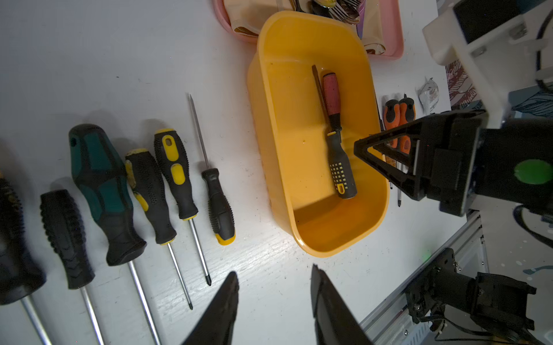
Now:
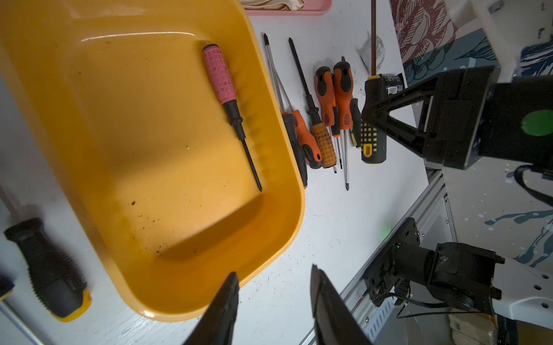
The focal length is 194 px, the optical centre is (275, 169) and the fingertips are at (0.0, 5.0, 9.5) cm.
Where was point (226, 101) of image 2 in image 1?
[333, 113]
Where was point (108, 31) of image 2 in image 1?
[273, 57]
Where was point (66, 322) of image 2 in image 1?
[223, 245]
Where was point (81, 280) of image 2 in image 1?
[233, 218]
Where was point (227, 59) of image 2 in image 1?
[338, 84]
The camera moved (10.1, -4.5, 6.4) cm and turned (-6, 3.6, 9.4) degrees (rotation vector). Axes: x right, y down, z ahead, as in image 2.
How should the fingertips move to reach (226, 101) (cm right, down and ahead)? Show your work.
Same point in image 1: (333, 113)
Lens distortion: small
Corrected for the turn = (333, 113) rotated by (6, -3.6, -9.4) degrees = (310, 83)
Shift in x = 310 - 226 = 84 px
Pixels from centre = 310 - 275 = 35 px
Depth = (focal length * move right - pixels from centre * move ahead) / shift = (194 * 10.1 - 35 * 6.4) / 84 = (1959.4 - 224) / 84 = 1735.4 / 84 = 20.7 cm
Right of the camera: about -5.2 cm
Down from the camera: about -6.8 cm
Offset = (right, down, depth) - fingertips = (-5.2, -6.8, 20.7) - (0.0, 5.0, 9.5) = (-5.2, -11.8, 11.2) cm
Between the fingers? no
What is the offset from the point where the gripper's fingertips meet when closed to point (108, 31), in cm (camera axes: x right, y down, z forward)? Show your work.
Same point in image 1: (273, 57)
Lens distortion: small
Corrected for the turn = (273, 57) rotated by (6, -3.6, -9.4) degrees = (239, 30)
Shift in x = 239 - 108 = 131 px
Pixels from centre = 239 - 275 = -36 px
Depth = (focal length * move right - pixels from centre * move ahead) / shift = (194 * 10.1 - (-36) * 6.4) / 131 = (1959.4 - (-230.4)) / 131 = 2189.8 / 131 = 16.7 cm
Right of the camera: about -14.4 cm
Down from the camera: about -11.2 cm
Offset = (right, down, depth) - fingertips = (-14.4, -11.2, 16.7) - (0.0, 5.0, 9.5) = (-14.4, -16.2, 7.2) cm
Between the fingers? no
